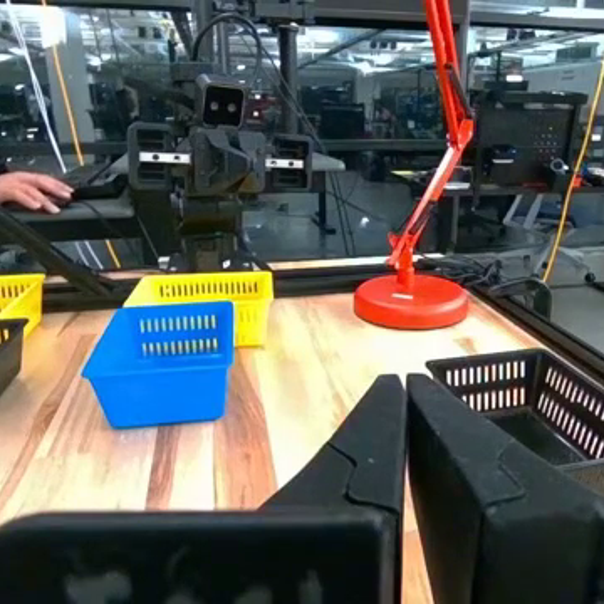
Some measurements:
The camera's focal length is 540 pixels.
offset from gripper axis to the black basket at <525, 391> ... right: 5.5 inches, down: 7.4 inches
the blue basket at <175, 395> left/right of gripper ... left
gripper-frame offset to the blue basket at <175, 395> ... left: 6.3 inches, down: 6.7 inches, forward: 11.4 inches
